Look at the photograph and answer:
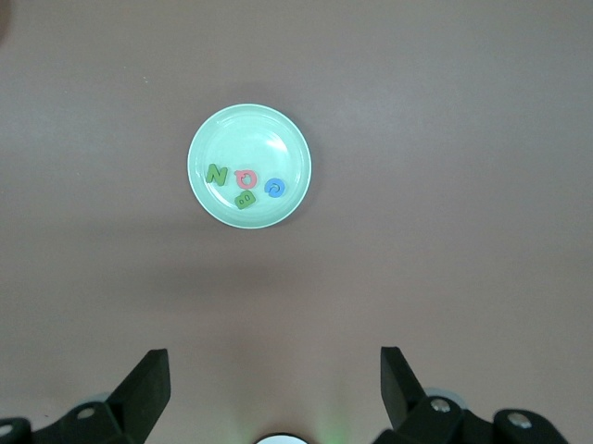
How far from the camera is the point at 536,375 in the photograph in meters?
0.650

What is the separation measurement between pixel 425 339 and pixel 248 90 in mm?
531

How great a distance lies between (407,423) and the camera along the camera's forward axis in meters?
0.097

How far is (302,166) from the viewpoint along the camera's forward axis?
1.921 ft

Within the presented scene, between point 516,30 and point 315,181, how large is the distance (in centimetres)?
39.0

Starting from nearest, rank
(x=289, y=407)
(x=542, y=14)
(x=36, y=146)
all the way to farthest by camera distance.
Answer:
(x=542, y=14) < (x=36, y=146) < (x=289, y=407)

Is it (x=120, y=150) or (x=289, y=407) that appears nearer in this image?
(x=120, y=150)

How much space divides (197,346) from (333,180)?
1.275 feet

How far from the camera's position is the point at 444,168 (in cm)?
59.1

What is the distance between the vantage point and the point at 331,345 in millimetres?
650

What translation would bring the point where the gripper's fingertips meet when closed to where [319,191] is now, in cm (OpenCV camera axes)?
(4.5, -11.4, 43.9)

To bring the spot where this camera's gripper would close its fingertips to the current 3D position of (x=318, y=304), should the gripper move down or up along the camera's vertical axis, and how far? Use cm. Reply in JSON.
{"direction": "down", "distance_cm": 8.5}

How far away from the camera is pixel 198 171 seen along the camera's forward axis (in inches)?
23.12

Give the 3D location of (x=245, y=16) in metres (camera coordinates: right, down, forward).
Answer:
(-0.084, -0.326, 0.559)

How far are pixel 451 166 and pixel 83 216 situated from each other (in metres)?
0.634

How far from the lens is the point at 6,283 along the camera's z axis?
0.646 metres

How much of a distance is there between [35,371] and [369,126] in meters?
0.761

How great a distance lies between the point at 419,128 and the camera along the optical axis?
581 mm

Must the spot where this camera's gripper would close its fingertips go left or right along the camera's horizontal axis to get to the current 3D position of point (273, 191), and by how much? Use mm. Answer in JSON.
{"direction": "left", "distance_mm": 30}

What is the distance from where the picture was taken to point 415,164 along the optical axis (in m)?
0.591

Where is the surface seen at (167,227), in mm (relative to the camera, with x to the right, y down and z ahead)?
(-227, 6, 620)

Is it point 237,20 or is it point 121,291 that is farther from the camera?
point 121,291

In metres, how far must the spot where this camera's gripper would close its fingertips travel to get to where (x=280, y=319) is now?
0.494

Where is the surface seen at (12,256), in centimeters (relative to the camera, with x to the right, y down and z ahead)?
(-51.3, 6.0, 63.7)

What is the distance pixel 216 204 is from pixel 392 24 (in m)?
0.401

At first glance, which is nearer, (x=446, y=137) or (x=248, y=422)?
(x=446, y=137)

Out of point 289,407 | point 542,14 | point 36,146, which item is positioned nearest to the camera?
point 542,14
